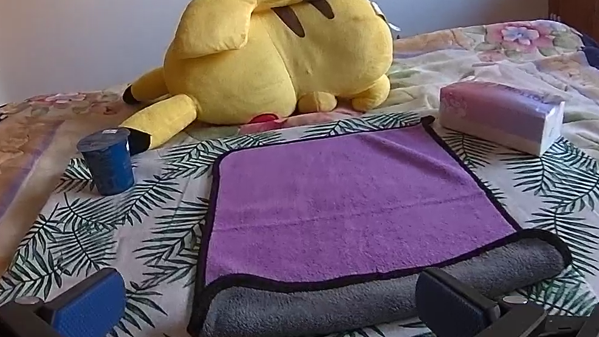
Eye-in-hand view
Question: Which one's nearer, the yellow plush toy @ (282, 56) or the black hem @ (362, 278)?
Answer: The black hem.

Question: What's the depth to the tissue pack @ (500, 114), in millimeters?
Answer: Roughly 489 mm.

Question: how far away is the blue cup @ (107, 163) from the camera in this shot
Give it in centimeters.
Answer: Roughly 49.3 cm.

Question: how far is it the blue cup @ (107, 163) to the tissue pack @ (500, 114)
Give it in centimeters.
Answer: Roughly 46.3 cm.

